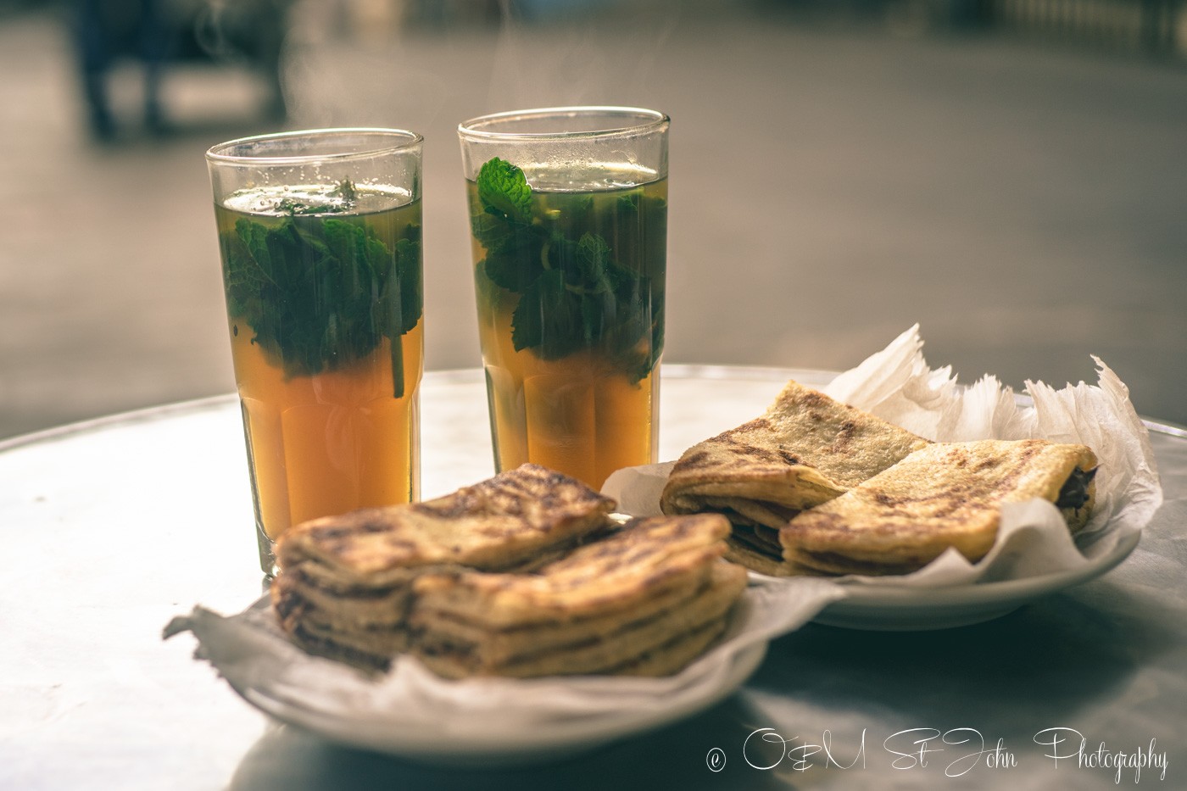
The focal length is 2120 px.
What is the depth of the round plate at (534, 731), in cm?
55.5
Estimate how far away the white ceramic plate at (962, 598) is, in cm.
61.5
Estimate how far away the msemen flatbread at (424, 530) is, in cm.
60.4
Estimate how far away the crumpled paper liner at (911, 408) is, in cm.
69.8
